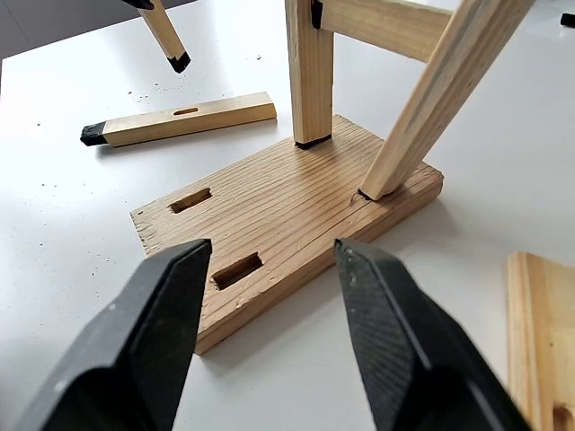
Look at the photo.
Q1. I need to know: is the spot at pixel column 255, row 90 nearer the camera than the spot at pixel column 256, row 227 is? Return JSON.
A1. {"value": false}

Q2. Can you measure the spot at pixel column 273, row 140 to the spot at pixel column 65, row 188, in mm? Return JSON.
A2. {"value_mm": 227}

Q3. Now find how far the spot at pixel column 293, row 253 is from the spot at pixel column 256, row 227. Use mm. Return JSON.
A3. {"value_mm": 37}

Q4. What is the range offset of the spot at pixel column 273, row 140 behind the spot at pixel column 292, row 205, in mm? Return JSON.
A4. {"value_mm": 93}

Q5. What depth does the camera see the spot at pixel column 293, row 253 at, in mm? Return JSON.
A5. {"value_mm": 185}

Q6. Is the spot at pixel column 65, row 188 out past 100mm from the camera? Return JSON.
A6. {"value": true}

Q7. In this picture, how far from the camera is the spot at pixel column 236, row 247, in mm? Return JSON.
A7. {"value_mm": 194}

Q8. Estimate, in the real 3D scene, the distance from the spot at pixel column 236, row 247 to the spot at pixel column 292, row 205. Use mm. Return JSON.
A8. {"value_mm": 55}

